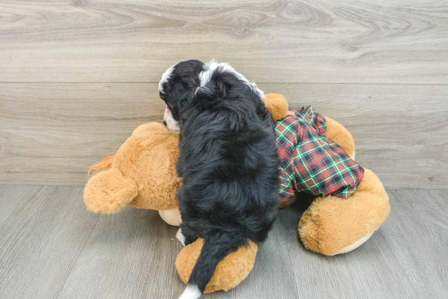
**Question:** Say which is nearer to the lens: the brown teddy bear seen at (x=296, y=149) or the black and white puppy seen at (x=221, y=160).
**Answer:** the black and white puppy

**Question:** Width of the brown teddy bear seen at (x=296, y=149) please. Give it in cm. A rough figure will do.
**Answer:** roughly 35 centimeters

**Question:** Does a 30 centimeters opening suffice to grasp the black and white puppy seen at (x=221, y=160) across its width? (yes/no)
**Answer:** yes

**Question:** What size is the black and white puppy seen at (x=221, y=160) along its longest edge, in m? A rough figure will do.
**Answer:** roughly 0.37 meters

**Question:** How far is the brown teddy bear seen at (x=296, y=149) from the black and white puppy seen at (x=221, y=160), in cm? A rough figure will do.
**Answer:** roughly 18 centimeters

